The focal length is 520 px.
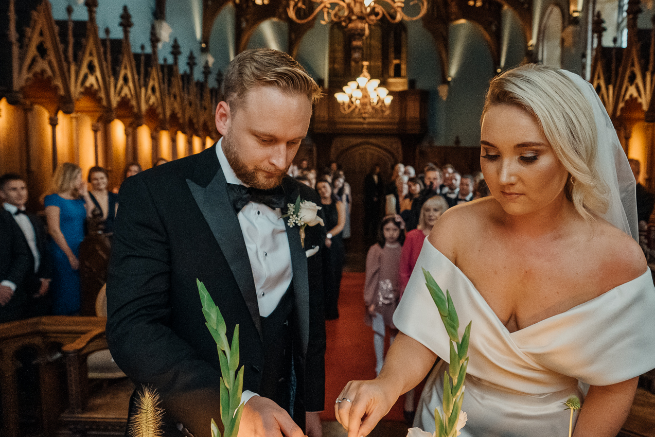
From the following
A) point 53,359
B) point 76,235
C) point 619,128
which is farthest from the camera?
point 619,128

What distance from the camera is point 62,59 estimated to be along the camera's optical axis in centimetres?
542

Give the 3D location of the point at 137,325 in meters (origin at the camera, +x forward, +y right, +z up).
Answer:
(1.38, -0.49, -0.28)

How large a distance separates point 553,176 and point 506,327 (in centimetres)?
44

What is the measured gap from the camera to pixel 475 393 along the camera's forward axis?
147 centimetres

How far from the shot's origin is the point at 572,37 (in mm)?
8616

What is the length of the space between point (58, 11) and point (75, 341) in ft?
17.9

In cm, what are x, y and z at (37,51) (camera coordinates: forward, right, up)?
(534, -286, 166)

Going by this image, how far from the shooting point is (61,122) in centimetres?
664

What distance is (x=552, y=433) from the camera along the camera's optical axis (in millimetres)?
1404

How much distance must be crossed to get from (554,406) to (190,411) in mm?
964

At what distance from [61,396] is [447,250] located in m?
2.80

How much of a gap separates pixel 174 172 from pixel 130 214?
177 mm

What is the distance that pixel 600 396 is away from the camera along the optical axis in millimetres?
1298

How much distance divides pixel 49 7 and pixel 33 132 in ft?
4.54

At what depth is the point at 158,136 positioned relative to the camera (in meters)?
9.05

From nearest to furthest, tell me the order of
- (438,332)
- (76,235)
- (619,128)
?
(438,332)
(76,235)
(619,128)

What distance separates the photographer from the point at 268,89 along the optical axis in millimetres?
1376

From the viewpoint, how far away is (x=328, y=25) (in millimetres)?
15460

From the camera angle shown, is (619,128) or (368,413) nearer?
(368,413)

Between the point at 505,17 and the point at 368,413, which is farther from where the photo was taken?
the point at 505,17

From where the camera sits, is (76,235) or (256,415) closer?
(256,415)

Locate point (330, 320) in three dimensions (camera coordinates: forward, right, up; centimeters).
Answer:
(605, 5, -118)
